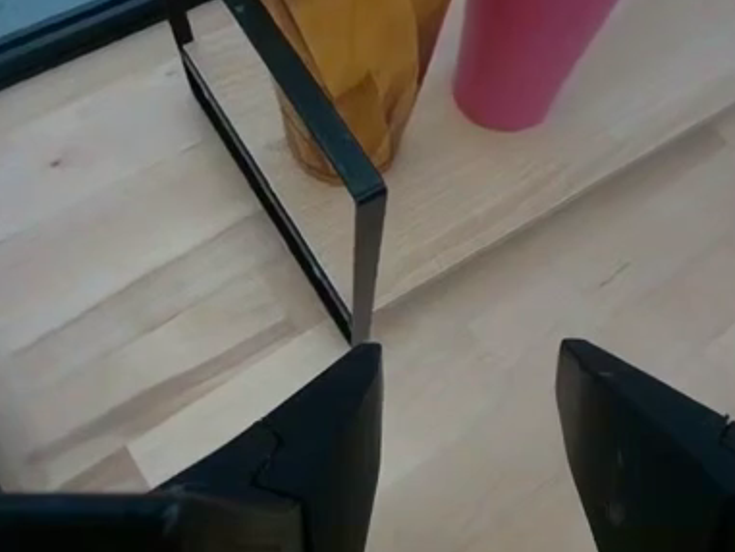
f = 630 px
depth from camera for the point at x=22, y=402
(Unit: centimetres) The camera is 33.8 cm from the point at x=22, y=402.
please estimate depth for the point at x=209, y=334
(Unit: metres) The depth is 0.356 m.
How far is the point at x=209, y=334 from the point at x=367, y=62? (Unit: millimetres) Close to 190 mm.
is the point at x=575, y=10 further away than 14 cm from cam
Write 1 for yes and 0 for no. 1
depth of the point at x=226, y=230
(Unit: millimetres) I'd estimate 378 mm.
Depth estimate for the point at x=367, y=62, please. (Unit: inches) It's roughly 9.1 in from the lens.
